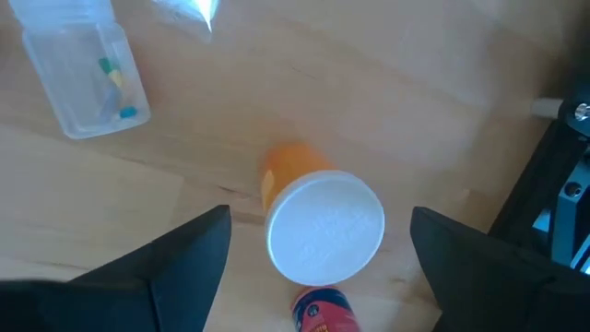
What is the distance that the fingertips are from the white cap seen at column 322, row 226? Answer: My estimate: 0.2 inches.
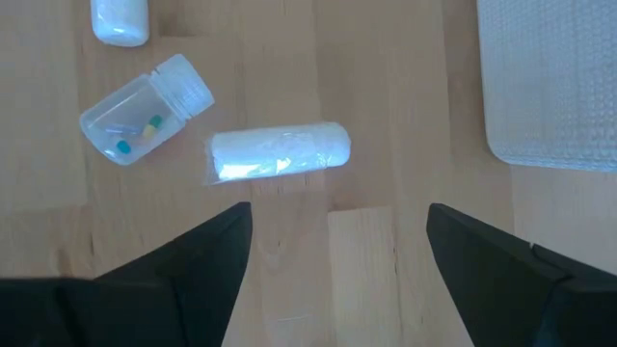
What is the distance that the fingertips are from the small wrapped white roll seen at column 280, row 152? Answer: My estimate: 3.1 inches.
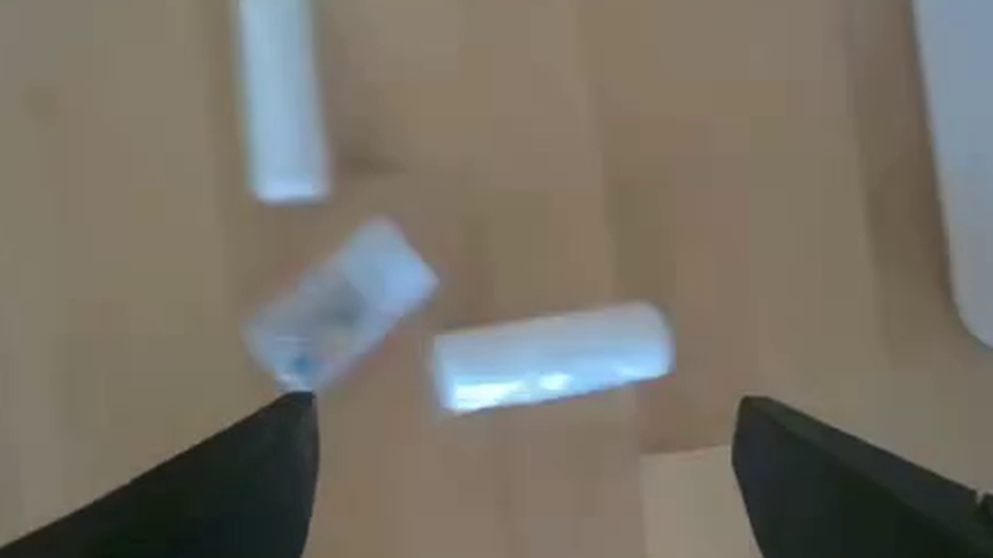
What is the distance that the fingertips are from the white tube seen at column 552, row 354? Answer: My estimate: 5.6 inches.
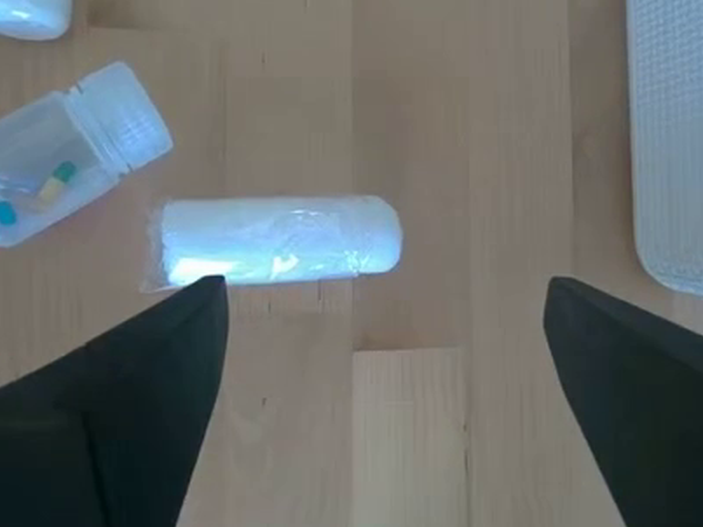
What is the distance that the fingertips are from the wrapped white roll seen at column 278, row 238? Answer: My estimate: 3.1 inches.
